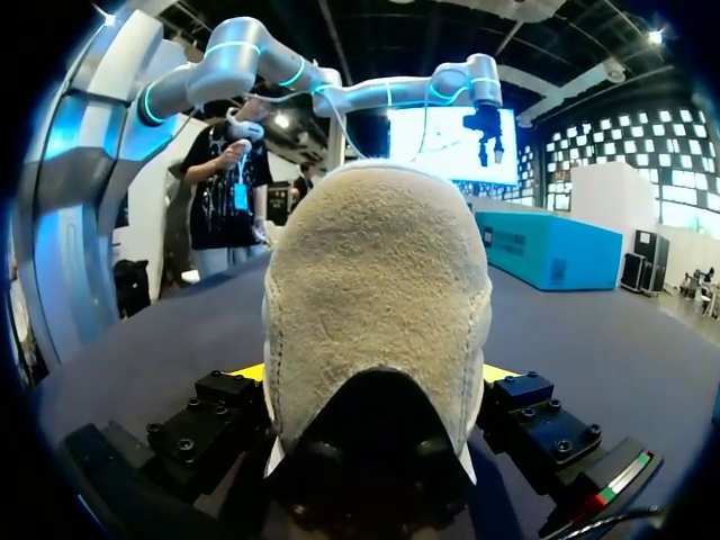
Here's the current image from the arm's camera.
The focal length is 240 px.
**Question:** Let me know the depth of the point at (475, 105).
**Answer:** About 0.526 meters

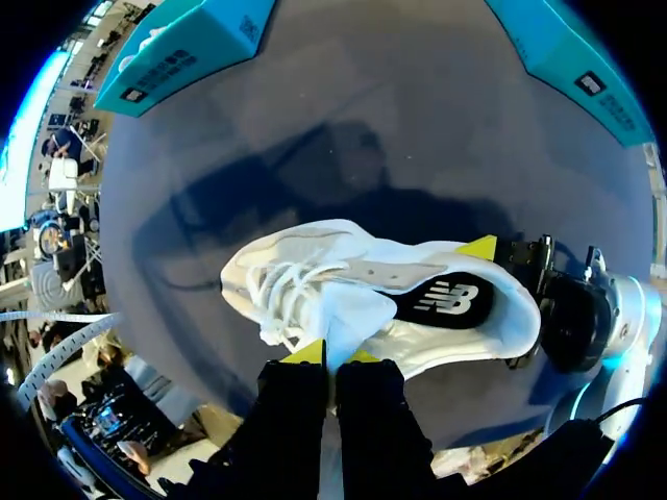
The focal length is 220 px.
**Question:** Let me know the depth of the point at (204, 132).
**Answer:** About 0.247 meters

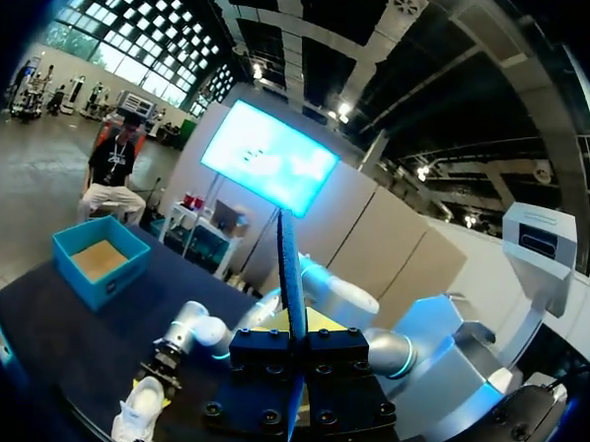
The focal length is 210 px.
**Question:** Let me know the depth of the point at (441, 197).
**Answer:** About 5.775 meters

